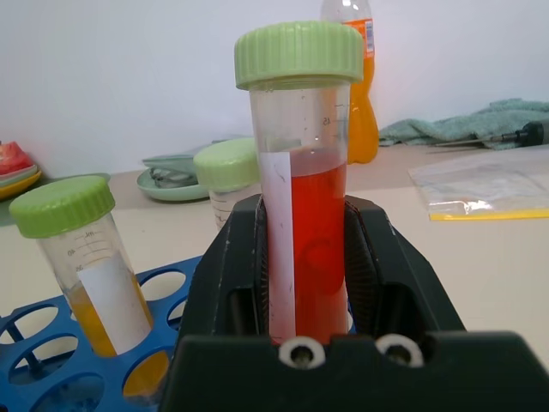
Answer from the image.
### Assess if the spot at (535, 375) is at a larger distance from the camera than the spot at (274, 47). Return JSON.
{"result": false}

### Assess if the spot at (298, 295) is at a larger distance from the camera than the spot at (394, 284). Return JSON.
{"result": true}

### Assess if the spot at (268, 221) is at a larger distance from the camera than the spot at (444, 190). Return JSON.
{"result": false}

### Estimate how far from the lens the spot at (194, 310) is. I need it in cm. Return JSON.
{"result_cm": 6.6}

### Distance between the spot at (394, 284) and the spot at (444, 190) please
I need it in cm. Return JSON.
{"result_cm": 35.8}

